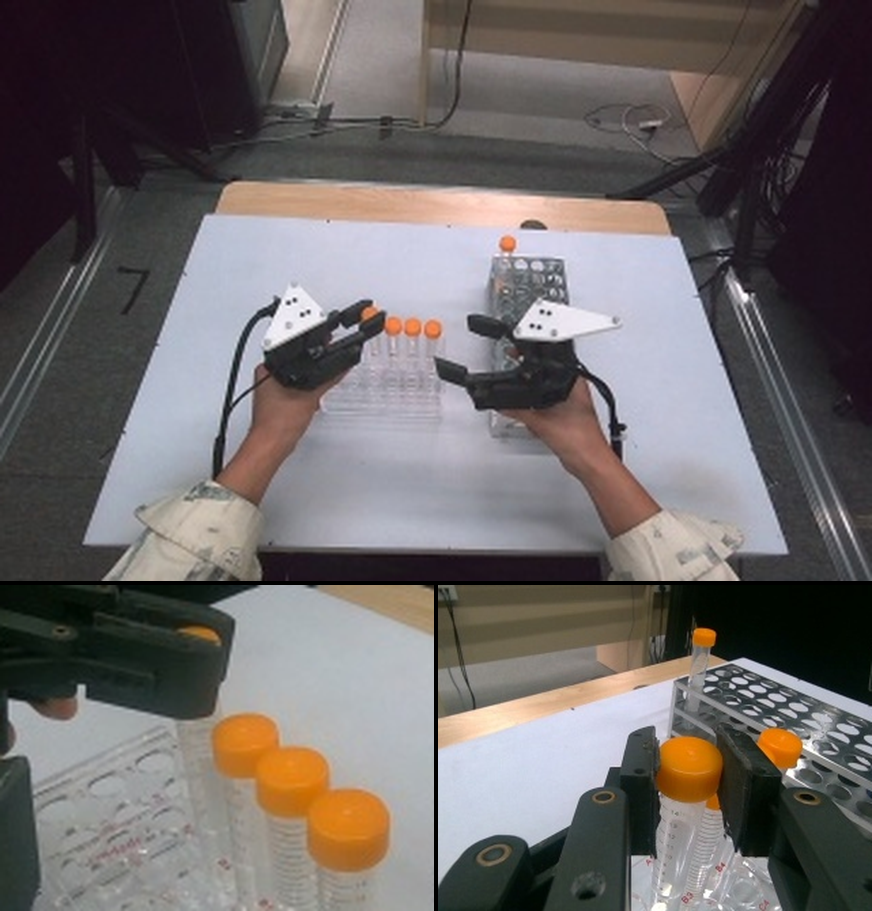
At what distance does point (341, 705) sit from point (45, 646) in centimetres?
27.3

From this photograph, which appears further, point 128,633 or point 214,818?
point 214,818

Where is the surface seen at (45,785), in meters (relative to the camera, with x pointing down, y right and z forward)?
(0.017, -0.075, 0.261)

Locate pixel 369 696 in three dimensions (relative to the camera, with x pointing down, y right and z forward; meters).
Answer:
(-0.034, 0.102, 0.414)

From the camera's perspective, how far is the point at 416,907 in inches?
10.72

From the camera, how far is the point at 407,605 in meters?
0.558

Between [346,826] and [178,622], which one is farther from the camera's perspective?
[178,622]

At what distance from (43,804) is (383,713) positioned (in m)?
0.236

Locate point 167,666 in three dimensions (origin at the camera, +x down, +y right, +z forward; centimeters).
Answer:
(-2.3, -1.4, 17.5)

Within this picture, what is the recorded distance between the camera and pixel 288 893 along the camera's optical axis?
0.186m

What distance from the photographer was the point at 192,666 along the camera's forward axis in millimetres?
175

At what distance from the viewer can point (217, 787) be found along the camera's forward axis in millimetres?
208

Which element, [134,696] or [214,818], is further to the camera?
[214,818]

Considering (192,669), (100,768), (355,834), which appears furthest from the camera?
(100,768)

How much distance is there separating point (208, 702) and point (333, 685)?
26.2 centimetres

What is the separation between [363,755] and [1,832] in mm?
303

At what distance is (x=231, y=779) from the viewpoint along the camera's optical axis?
0.188 meters

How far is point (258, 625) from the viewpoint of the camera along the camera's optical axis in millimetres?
518

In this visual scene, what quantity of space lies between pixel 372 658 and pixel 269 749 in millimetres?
297

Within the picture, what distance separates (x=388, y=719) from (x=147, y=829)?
21.2 cm

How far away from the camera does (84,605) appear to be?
0.208m

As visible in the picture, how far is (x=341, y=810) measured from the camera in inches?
6.05

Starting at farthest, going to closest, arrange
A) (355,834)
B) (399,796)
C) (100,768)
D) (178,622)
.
(399,796) > (100,768) > (178,622) > (355,834)
